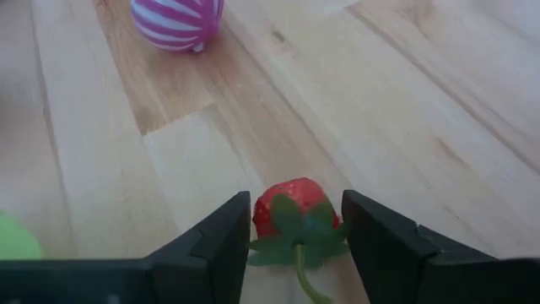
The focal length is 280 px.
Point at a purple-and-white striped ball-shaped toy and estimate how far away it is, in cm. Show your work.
Pixel: (177, 24)
Edges: (136, 25), (218, 25)
Size in the image = 218 - 136 = 82 px
Real size ≈ 4.5 cm
Distance = focal length * real size / size in the image = 280 * 4.5 / 82 = 15.4 cm
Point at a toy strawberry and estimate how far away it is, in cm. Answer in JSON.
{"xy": [300, 231], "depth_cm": 9.6}
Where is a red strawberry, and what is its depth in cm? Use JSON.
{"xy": [300, 188], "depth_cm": 10.4}
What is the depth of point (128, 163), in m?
0.141
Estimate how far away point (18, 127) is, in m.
0.158
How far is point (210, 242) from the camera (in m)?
0.065
